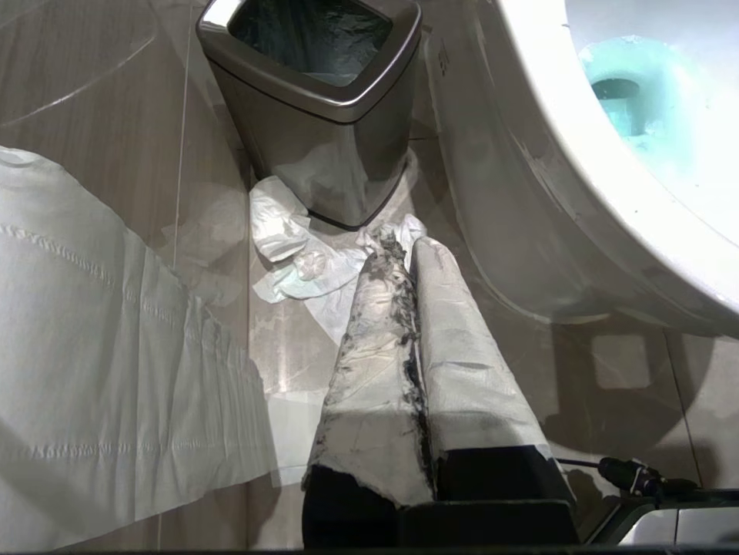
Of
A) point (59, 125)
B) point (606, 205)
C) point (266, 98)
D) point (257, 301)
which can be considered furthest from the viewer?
point (257, 301)

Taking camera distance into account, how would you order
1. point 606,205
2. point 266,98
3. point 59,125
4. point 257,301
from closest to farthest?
point 606,205 → point 59,125 → point 266,98 → point 257,301

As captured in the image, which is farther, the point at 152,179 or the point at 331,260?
the point at 331,260

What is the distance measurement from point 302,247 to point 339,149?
0.225 metres

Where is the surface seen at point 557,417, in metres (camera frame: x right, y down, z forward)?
(0.264, 0.196, 0.701)

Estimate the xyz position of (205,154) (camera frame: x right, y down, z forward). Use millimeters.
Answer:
(-188, -140, 568)

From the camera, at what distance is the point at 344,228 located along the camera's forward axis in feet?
2.624

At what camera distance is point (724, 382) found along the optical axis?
0.716m

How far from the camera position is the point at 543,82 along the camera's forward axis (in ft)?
0.757

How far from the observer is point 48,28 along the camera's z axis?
13.08 inches

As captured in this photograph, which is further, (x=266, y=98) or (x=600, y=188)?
(x=266, y=98)

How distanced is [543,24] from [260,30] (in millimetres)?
457

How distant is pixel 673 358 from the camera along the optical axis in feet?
2.392

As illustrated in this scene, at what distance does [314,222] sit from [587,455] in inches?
20.58

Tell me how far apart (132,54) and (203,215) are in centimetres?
17.8

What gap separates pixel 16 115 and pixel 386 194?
543 mm

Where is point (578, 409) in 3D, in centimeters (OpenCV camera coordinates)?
(29.4, 18.6, 70.5)

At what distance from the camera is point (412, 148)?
85.5cm

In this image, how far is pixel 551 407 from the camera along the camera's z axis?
0.707 m

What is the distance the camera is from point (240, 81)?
0.556m

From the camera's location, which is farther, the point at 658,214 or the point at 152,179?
the point at 152,179

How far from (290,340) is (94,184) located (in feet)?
1.391

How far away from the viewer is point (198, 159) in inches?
21.75
